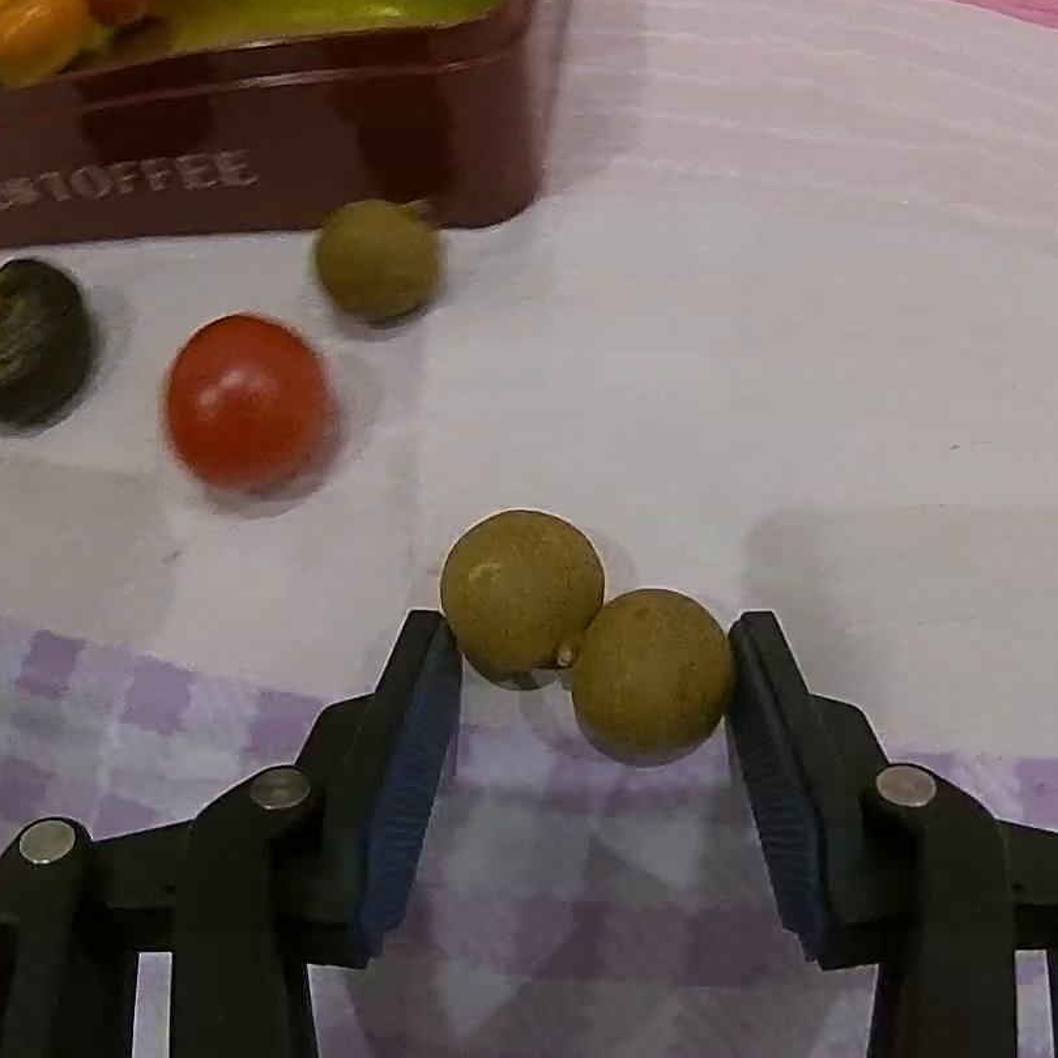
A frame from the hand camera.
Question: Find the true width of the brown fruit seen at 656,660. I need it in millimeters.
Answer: Close to 22 millimeters.

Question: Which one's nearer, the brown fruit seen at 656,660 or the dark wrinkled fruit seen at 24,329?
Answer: It's the brown fruit.

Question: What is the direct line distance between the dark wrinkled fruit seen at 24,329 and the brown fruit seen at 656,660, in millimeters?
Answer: Approximately 142 millimeters.

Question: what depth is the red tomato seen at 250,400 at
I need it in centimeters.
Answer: The depth is 12.5 centimeters.

